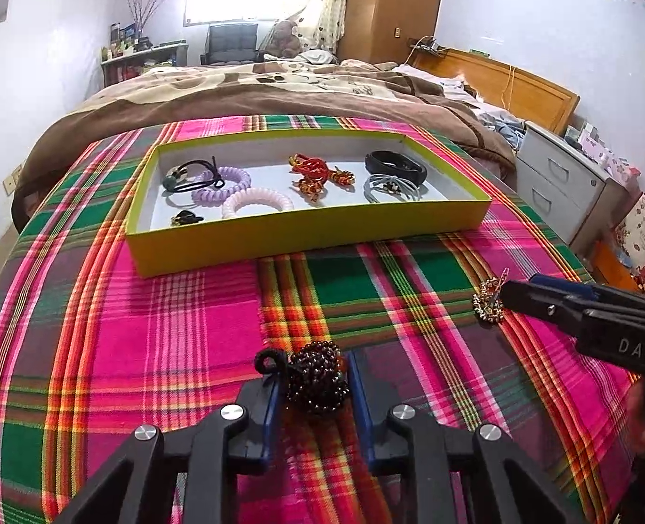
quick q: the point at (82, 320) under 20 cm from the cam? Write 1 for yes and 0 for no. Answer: 1
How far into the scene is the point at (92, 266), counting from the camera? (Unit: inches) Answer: 6.0
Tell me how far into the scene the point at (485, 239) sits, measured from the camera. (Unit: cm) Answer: 23.3
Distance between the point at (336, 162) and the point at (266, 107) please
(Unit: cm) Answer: 52.9
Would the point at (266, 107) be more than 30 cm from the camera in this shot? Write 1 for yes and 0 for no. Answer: 1
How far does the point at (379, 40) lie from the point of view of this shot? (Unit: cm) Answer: 174.3
